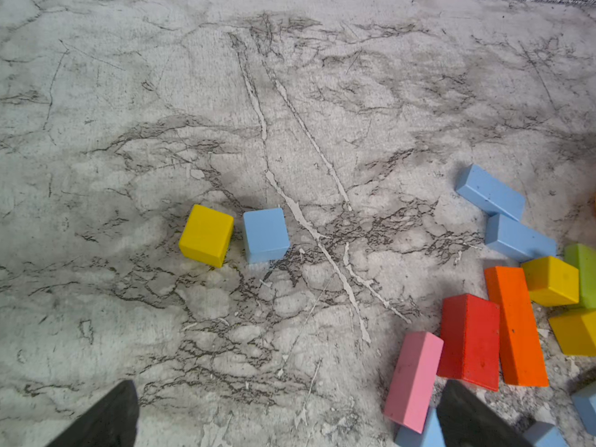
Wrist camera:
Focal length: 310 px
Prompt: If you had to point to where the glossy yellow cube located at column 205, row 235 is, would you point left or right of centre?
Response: Left

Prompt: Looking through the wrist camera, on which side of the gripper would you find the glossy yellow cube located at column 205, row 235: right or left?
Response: Left

